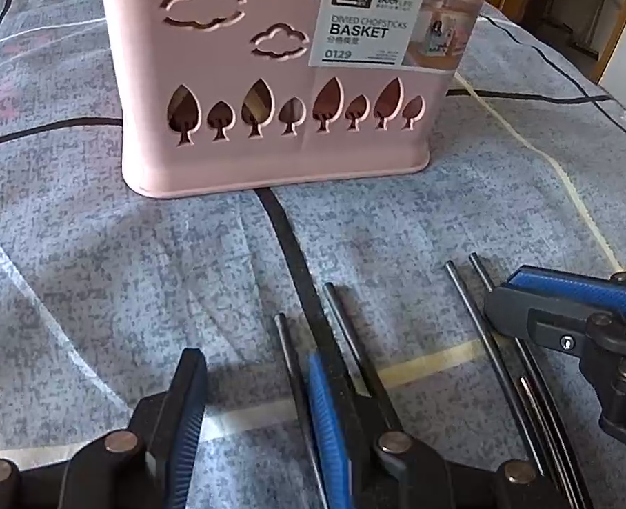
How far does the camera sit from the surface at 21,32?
About 24 cm.
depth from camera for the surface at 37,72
About 20 cm.
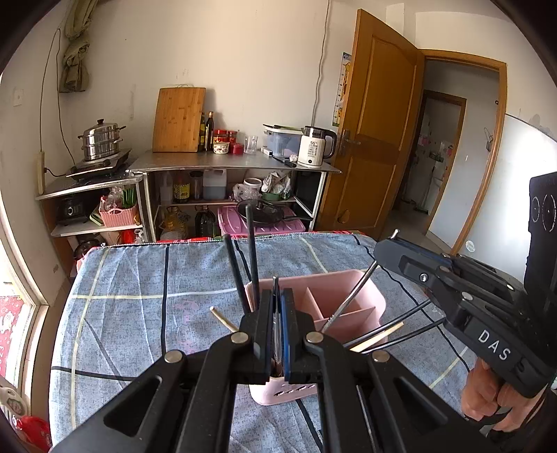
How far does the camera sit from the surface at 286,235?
About 54 cm.
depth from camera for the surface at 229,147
About 129 cm.
